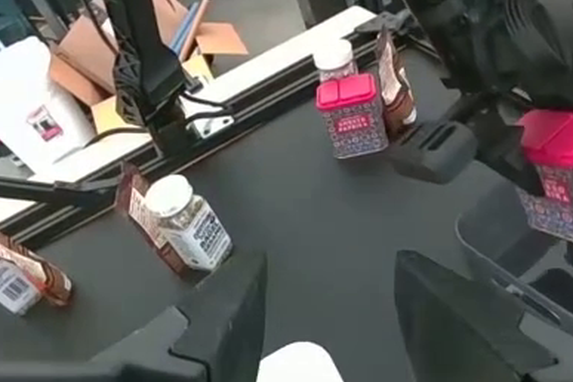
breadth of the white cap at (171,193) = 4.4 cm
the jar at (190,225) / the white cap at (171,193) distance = 3.7 cm
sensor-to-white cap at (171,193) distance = 45.8 cm
